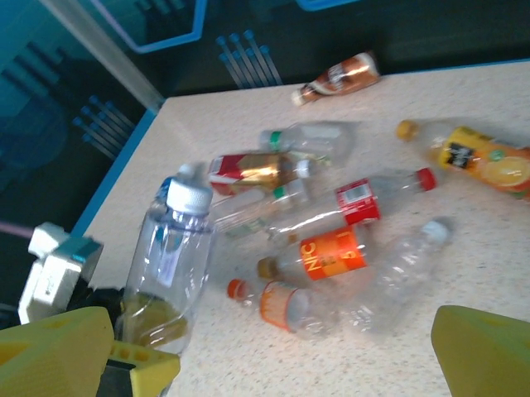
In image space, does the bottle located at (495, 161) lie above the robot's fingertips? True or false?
true

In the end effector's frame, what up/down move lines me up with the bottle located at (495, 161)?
5.3cm down

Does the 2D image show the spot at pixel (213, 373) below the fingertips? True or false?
true

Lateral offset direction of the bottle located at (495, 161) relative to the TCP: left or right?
right

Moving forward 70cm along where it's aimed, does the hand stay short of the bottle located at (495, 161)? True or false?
false

